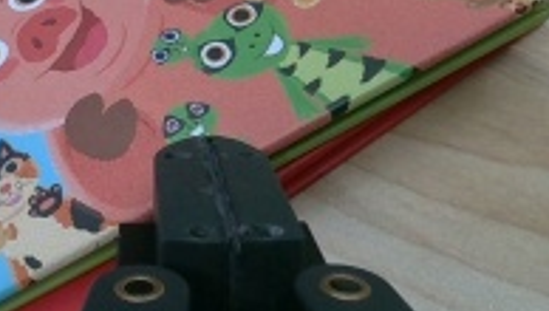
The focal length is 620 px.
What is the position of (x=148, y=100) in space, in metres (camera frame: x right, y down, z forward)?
(-0.023, -0.010, 0.109)

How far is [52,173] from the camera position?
0.332 ft

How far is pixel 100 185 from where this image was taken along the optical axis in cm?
9.8

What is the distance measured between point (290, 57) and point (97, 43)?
40 millimetres

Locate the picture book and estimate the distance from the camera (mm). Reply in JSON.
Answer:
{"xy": [24, 52], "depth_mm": 122}

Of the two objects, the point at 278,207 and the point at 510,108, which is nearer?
the point at 278,207

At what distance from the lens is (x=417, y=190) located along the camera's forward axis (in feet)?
0.42

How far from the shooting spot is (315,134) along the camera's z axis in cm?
11.6

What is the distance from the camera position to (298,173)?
114mm

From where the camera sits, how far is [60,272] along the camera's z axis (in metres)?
0.10

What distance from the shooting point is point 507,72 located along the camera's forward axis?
0.462ft

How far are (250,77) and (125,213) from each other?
1.32 inches

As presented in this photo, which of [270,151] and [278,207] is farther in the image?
[270,151]

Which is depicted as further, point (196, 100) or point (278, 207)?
point (196, 100)

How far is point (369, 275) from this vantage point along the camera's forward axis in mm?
74

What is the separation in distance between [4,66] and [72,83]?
1.8 cm

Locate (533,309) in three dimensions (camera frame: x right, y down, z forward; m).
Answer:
(0.043, 0.026, 0.116)

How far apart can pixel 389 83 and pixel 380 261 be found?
0.114 feet
